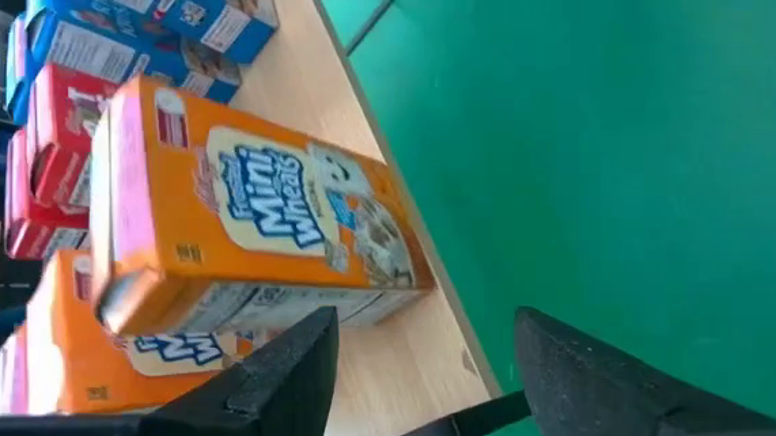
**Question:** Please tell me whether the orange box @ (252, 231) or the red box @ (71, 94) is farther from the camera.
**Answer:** red box

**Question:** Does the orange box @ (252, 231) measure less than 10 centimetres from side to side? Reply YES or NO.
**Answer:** YES.

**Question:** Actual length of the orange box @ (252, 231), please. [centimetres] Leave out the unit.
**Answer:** 12.6

